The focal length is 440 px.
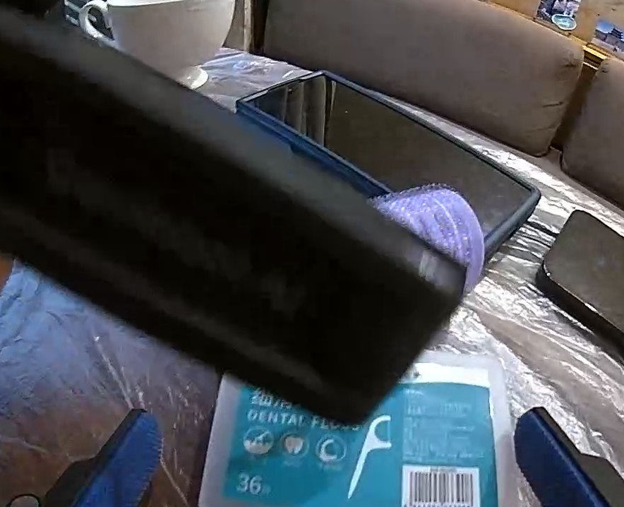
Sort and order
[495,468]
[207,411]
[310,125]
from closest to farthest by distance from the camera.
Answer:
[495,468] < [207,411] < [310,125]

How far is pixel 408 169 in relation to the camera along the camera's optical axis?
222 millimetres

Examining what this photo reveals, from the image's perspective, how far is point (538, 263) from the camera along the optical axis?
0.20m

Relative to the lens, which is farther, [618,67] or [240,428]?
[618,67]

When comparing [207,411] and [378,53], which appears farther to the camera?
[378,53]

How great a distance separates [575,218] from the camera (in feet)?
0.71

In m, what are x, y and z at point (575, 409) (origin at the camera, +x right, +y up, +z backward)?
(0.107, -0.062, -0.145)

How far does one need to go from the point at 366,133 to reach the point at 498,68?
998mm

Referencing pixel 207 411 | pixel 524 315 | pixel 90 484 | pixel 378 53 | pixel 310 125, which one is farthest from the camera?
pixel 378 53

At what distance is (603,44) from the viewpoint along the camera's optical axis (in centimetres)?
98.9

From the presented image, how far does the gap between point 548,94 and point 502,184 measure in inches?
39.13

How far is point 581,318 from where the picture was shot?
178 millimetres

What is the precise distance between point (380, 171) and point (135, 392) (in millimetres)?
155

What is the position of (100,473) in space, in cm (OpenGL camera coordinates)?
(-4.8, -4.7, -7.9)

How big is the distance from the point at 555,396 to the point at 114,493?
0.16 m

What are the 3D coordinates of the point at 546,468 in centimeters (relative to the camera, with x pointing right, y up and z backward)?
(5.9, -5.4, -8.9)

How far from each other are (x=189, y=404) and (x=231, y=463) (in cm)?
4.5

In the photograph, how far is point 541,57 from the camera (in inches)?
37.01

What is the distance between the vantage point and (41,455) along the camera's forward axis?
12.3 centimetres

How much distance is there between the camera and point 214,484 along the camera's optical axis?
0.10 m

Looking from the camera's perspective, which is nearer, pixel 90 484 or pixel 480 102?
pixel 90 484

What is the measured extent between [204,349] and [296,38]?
56.57 inches

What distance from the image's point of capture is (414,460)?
0.11 metres
